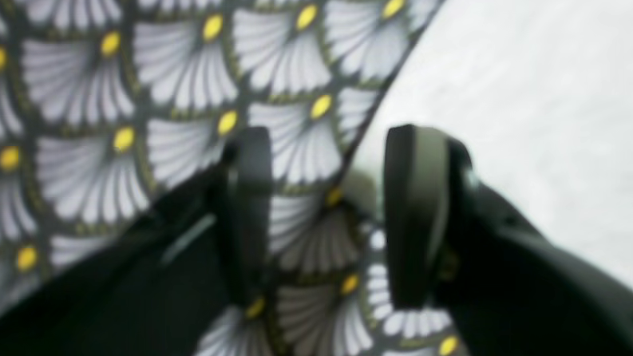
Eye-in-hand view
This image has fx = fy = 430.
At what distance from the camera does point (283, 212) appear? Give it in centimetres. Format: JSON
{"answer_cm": 12.8}

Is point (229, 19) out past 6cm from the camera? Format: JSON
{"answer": true}

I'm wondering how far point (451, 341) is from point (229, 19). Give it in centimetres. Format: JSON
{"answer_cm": 11.9}

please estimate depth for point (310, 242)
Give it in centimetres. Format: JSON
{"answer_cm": 12.9}

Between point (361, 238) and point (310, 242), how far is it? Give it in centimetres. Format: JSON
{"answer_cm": 1.5}

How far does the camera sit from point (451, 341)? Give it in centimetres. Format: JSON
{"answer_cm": 13.5}

